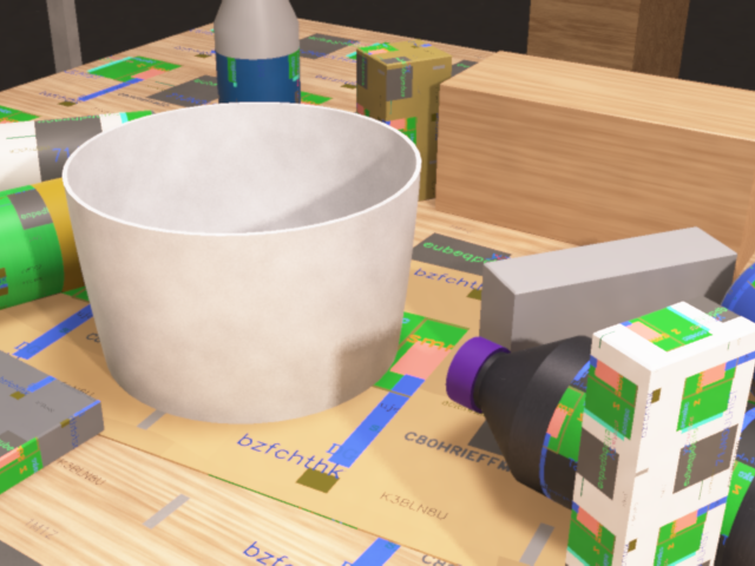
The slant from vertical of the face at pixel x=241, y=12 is 25°.
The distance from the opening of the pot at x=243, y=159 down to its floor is 9 centimeters.
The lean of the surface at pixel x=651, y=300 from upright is 0°.
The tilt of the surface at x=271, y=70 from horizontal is 90°.
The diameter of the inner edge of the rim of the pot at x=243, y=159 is 16 centimeters.
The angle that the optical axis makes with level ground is 28°.
